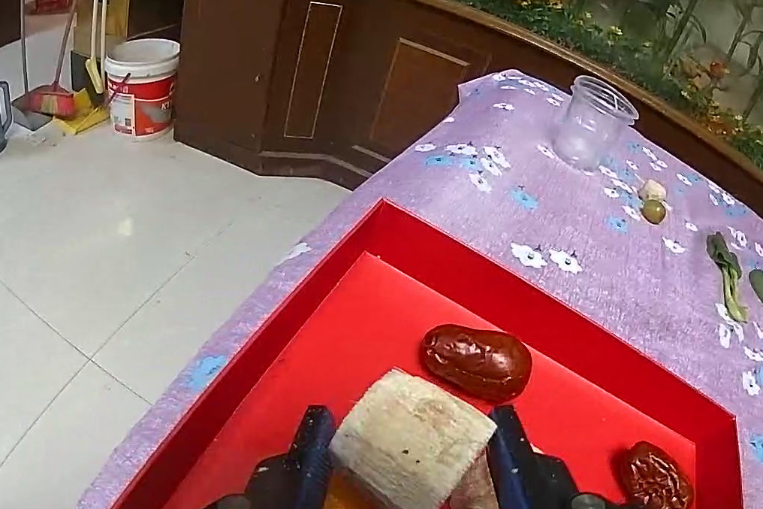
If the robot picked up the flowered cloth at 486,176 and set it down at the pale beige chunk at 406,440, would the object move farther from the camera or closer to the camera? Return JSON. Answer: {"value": "closer"}
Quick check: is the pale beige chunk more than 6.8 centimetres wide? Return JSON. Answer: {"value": false}
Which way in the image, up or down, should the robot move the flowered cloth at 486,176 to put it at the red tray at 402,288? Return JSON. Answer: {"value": "down"}
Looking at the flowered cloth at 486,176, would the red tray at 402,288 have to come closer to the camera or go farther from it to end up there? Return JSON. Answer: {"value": "farther"}
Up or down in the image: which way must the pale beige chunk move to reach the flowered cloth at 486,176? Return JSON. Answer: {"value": "up"}
